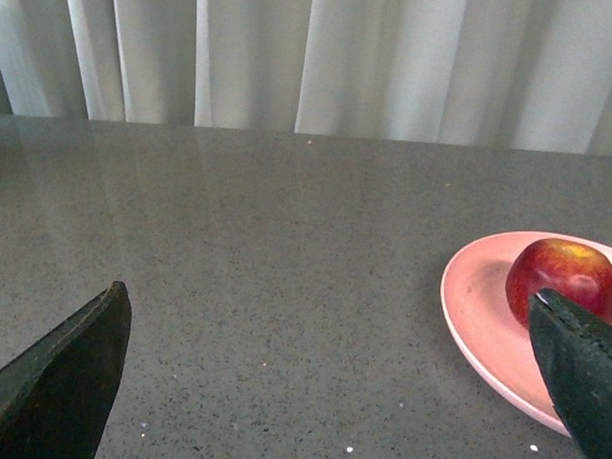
Operator: Answer true or false: in the wrist camera view, the gripper is to the left of the apple at (569, 266).
Robot: True.
Operator: Seen from the wrist camera, if the arm fetches the apple at (569, 266) and brings it back to the gripper's starting point, is the trip back a move to the left?
Robot: Yes.
Operator: If air were blown at the plate at (488, 335) from the photo's middle outward, which way would the plate at (488, 335) be pushed, left or right?
Robot: Right.
